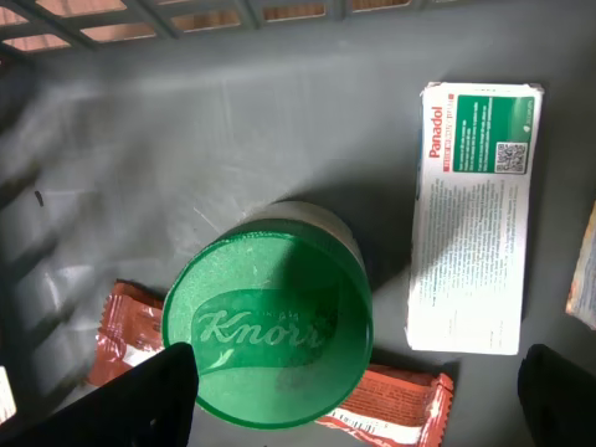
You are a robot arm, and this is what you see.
<question>How much lateral travel brings the tool tip in line with the orange-red snack packet located at (392,414)?</question>
<answer>right: 2 cm</answer>
<question>How much space is there between your fingertips and the box located at (481,117)?
[A] 13 cm [B] 9 cm</question>
<answer>A</answer>
<question>How far away from the viewer does the orange-red snack packet located at (392,414) sit?
[A] 20 cm [B] 81 cm [C] 40 cm</question>
<answer>A</answer>
